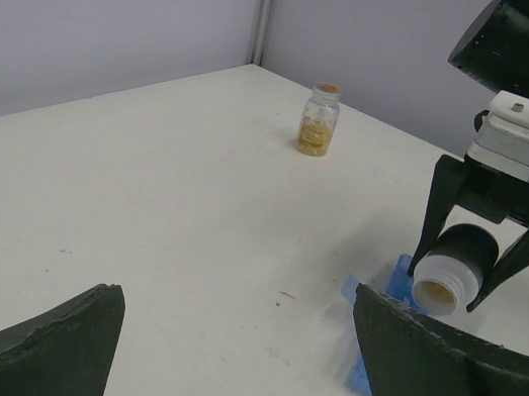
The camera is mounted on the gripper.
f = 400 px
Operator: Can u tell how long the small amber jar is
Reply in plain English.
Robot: It measures roughly 4.0 in.
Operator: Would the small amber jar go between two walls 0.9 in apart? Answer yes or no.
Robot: No
